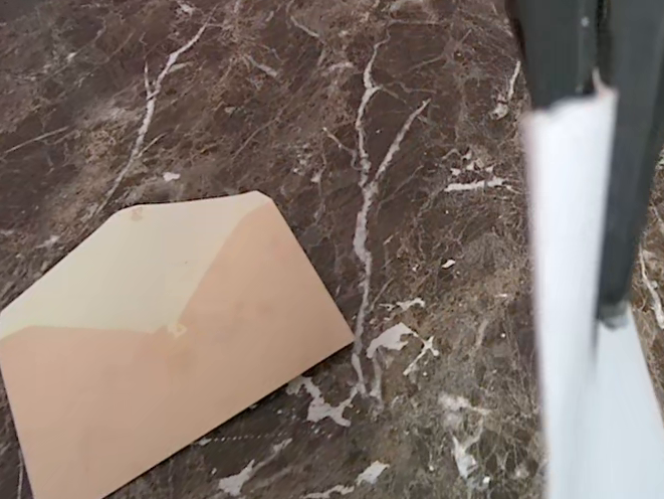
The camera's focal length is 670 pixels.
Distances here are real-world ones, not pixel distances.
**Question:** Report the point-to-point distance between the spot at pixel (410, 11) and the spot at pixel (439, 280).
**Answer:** 10.7 inches

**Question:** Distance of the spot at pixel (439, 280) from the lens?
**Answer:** 16.0 inches

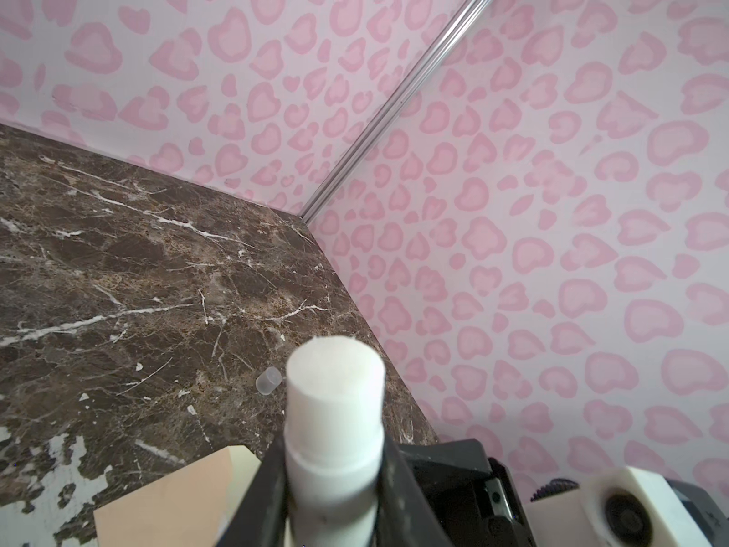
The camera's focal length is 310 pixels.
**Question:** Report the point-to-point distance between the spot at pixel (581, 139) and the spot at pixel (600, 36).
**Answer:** 7.0 inches

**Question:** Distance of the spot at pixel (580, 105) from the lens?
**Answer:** 25.1 inches

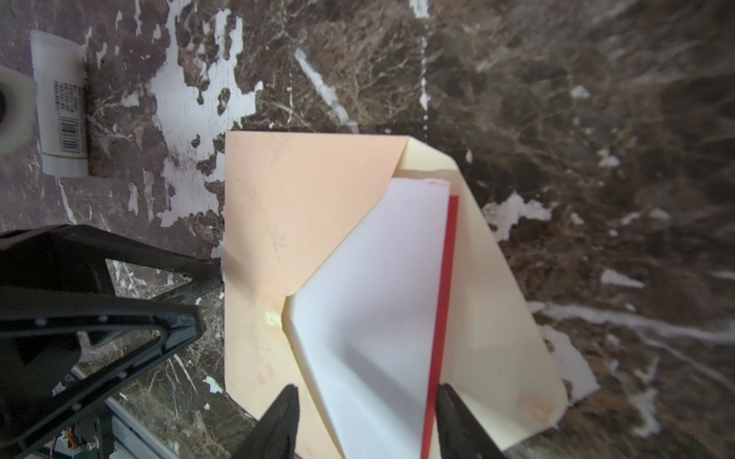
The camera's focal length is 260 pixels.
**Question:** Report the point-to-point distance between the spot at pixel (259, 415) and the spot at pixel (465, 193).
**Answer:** 6.9 inches

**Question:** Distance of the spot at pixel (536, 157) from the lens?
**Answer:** 3.4 inches

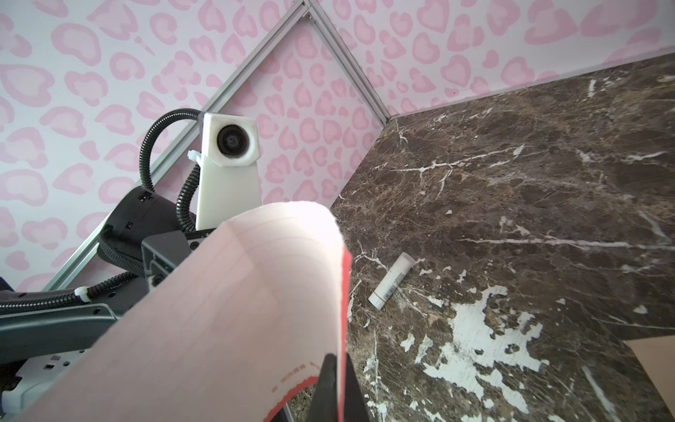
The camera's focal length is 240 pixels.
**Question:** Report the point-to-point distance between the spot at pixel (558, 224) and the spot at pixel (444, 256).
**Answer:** 5.6 inches

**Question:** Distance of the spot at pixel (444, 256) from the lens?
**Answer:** 14.7 inches

